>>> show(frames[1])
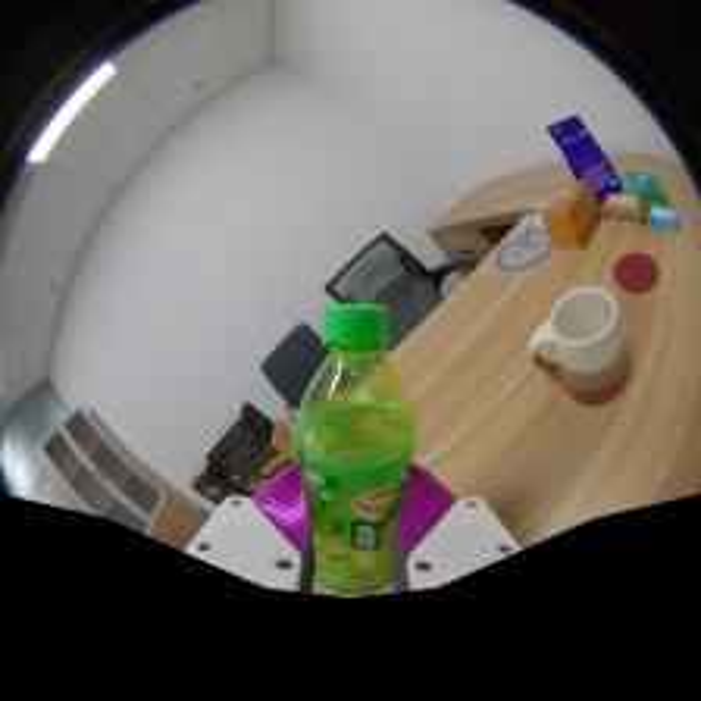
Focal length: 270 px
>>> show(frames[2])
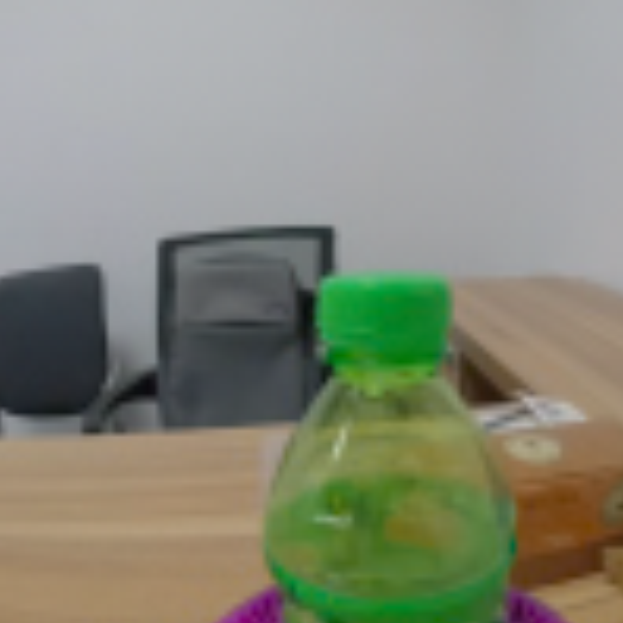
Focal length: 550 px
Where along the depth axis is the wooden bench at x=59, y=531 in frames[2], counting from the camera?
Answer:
Somewhere near 0.308 m.
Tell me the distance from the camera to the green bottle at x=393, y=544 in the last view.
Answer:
Roughly 0.080 m.
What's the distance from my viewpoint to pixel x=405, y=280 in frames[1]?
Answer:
Depth: 1.146 m.
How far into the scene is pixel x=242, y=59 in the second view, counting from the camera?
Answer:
1.194 m from the camera.
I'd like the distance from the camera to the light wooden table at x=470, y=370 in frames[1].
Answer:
I'd say 0.347 m.
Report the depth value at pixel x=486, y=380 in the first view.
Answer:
Close to 0.315 m.
